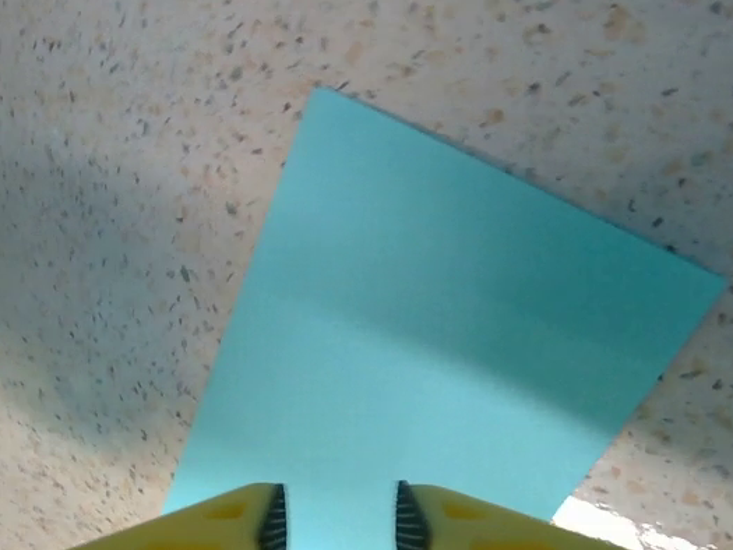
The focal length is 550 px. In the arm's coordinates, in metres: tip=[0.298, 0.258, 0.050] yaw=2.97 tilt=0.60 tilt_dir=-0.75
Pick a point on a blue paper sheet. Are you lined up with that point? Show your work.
Blue paper sheet: pixel (441, 325)
Spot straight below the gripper: (432, 429)
Error right in the image ≈ 0.002 m
Error up in the image ≈ 0.026 m
Image right, in the arm's axes = (cos(yaw), sin(yaw)) = (cos(2.97), sin(2.97)) = (-0.985, 0.171)
Image up, in the arm's axes = (-sin(yaw), cos(yaw)) = (-0.171, -0.985)
Move = error right × image right + error up × image up = 0.002 × (-0.985, 0.171) + 0.026 × (-0.171, -0.985) = (-0.006, -0.025) m
Goal = tip + move = (0.298, 0.258) + (-0.006, -0.025) = (0.292, 0.233) m
Length of the move = √((-0.006)² + (-0.025)²) = 0.026 m
Lined up (within 0.02 m)? 0.026 ≥ 0.02, so no
